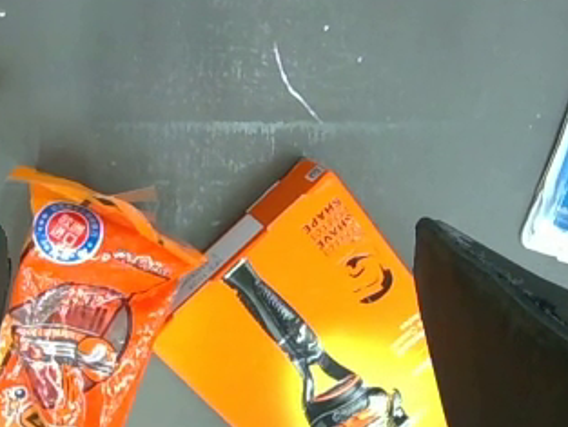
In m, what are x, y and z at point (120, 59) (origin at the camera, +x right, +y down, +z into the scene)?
(-0.062, -0.059, 0.262)

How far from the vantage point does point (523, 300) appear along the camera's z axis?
0.104m

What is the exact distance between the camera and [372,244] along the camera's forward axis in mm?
302

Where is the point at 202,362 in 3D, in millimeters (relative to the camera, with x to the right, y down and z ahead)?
(-33, 59, 287)

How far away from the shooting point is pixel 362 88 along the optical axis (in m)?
0.307

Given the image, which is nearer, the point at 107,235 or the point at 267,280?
the point at 107,235

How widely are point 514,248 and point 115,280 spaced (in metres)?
0.206

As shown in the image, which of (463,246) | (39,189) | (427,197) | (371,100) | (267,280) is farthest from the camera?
(427,197)

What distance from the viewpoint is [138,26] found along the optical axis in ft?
0.855

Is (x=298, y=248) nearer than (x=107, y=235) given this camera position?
No

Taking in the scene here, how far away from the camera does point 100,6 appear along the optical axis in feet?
0.829

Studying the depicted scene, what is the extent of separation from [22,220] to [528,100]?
0.775 ft

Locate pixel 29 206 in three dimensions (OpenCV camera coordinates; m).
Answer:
(-0.097, -0.003, 0.263)

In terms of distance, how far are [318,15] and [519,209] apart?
0.480ft

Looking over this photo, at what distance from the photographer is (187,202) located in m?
0.289

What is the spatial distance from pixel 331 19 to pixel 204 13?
55mm

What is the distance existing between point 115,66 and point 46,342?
10.6 centimetres

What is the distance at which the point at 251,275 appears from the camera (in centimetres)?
28.4

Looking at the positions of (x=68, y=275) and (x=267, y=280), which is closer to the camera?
(x=68, y=275)

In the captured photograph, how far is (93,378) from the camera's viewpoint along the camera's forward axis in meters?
0.264

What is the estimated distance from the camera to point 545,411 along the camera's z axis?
97 mm

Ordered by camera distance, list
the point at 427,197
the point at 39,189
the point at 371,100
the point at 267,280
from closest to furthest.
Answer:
1. the point at 39,189
2. the point at 267,280
3. the point at 371,100
4. the point at 427,197

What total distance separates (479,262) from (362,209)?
20.3 centimetres
